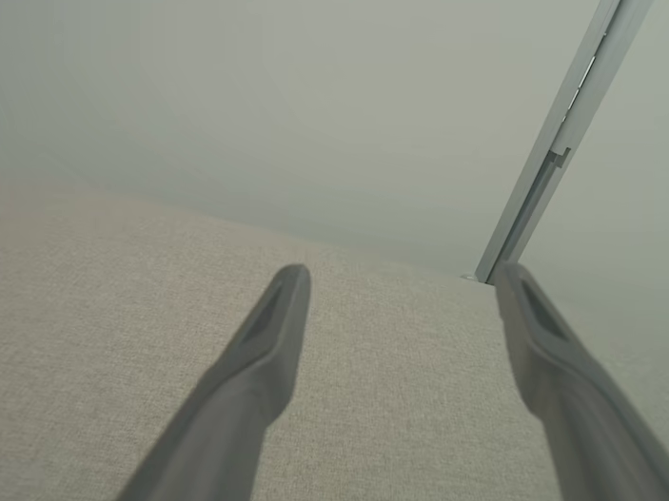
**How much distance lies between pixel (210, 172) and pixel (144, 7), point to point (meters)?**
They're about 0.226 m apart.

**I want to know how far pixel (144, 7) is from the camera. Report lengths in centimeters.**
It's about 62.8 cm away.

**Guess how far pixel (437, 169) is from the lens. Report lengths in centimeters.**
It's roughly 72.5 cm from the lens.

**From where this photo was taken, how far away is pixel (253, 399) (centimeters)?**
Pixel (253, 399) sits about 7.6 cm away.

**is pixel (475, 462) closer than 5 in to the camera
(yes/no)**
no

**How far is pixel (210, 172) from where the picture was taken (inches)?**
28.7 in or so.

